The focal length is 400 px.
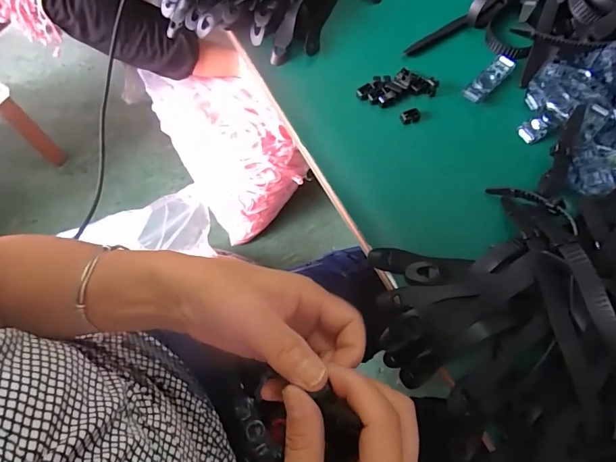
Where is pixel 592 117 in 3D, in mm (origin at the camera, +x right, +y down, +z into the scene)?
(240, -96, 336)

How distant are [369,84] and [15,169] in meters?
1.298

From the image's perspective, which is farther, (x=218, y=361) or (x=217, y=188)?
(x=217, y=188)

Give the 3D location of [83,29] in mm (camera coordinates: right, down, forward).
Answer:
(-504, -452, 894)

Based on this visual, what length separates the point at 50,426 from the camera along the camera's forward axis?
23.2cm

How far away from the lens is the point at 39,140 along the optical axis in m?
1.237

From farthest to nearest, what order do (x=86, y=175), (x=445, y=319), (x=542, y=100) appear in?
(x=86, y=175) > (x=542, y=100) > (x=445, y=319)

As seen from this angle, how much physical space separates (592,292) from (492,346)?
0.075m

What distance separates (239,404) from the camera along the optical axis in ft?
1.272

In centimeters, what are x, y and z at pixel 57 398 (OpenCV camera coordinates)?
(-15.6, 10.5, 24.8)

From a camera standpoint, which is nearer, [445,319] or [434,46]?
[445,319]

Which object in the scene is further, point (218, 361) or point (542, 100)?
point (218, 361)

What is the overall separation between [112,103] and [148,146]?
0.711ft

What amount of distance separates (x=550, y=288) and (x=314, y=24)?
1.028ft

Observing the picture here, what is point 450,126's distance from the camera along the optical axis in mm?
361

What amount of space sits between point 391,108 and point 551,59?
0.157m

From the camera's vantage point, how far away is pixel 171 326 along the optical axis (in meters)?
0.259

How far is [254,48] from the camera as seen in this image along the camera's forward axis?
391 millimetres

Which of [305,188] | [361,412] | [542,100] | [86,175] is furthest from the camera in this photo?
[86,175]

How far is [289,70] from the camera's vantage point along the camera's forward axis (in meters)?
0.390

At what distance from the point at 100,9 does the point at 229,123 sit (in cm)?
37.5

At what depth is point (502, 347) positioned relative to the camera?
280 millimetres

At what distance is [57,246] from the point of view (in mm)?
299
